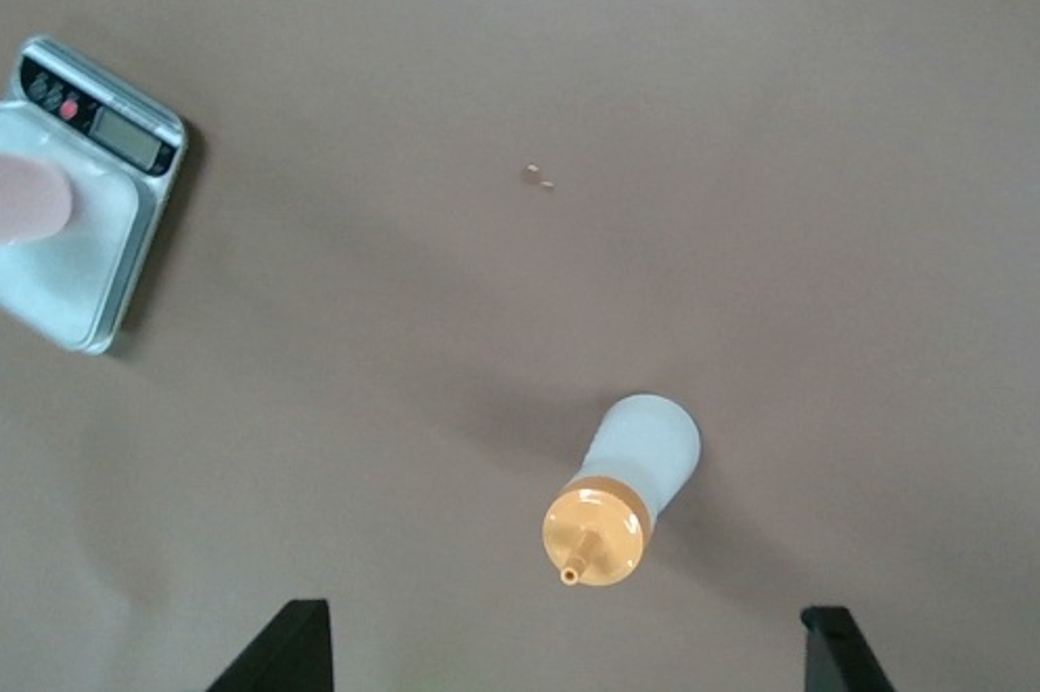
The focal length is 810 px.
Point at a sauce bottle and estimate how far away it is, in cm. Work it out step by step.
Position in the image: (624, 488)
Opposite edges: (580, 468), (658, 516)
Span in pixels = sqrt((658 - 580)^2 + (516 - 468)^2) = 92 px
Physical span ≈ 4.9 cm
Depth = focal length * physical span / span in pixels = 810 * 4.9 / 92 = 43.1 cm
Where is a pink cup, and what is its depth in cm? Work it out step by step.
Position in the image: (9, 199)
Opposite edges: (13, 155), (13, 243)
Span in pixels = 243 - 155 = 88 px
Physical span ≈ 5.9 cm
Depth = focal length * physical span / span in pixels = 810 * 5.9 / 88 = 54.3 cm
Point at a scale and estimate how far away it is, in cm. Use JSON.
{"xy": [91, 222], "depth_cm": 58.3}
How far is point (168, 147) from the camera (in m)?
0.577
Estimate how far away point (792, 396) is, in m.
0.537
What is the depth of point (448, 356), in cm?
58.3
